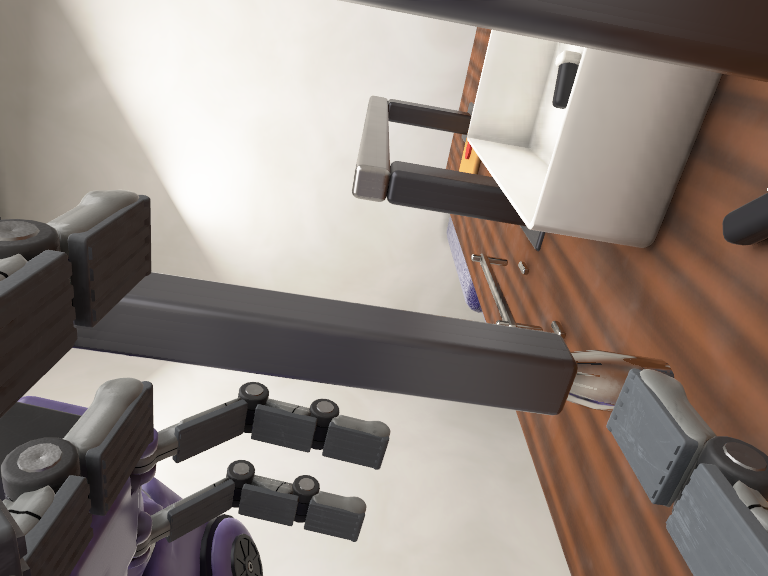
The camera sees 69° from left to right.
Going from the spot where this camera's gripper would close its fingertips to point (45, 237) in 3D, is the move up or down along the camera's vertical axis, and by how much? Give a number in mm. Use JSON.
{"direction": "up", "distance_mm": 30}

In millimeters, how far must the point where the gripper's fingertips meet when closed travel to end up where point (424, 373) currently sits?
59

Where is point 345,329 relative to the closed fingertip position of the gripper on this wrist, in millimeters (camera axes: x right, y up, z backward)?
(-16, 5, -50)

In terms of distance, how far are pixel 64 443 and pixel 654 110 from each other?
0.364m

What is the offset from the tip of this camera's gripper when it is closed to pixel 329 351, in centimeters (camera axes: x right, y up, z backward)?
(-2.2, -0.3, -5.2)

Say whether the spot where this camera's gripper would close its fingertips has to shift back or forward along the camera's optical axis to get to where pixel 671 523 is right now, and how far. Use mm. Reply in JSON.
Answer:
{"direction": "back", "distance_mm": 28}

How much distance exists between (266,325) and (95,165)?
8.020 feet

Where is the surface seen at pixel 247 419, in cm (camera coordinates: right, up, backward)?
(-6.7, -6.5, -27.4)

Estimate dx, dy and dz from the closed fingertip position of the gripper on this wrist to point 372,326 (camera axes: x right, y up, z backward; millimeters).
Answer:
(-6, 6, -54)

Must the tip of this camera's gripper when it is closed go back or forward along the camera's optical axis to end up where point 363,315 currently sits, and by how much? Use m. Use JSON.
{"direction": "forward", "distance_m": 0.061}

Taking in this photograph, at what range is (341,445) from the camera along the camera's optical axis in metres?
0.272

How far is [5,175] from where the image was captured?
231.5 centimetres

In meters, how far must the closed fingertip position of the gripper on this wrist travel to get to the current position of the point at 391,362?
0.054

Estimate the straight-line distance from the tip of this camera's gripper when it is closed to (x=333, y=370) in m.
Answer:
0.060

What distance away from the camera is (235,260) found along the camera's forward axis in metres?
2.479

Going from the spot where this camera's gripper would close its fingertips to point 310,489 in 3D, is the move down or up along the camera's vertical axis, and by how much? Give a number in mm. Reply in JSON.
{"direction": "down", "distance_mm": 87}

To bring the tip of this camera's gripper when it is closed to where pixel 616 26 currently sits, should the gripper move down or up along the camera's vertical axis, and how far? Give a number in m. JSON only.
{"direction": "up", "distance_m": 0.091}

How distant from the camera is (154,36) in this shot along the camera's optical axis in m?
2.087

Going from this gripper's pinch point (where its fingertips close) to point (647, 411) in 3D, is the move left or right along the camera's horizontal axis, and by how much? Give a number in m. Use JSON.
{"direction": "right", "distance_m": 0.064}

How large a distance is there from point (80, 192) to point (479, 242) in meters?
2.042
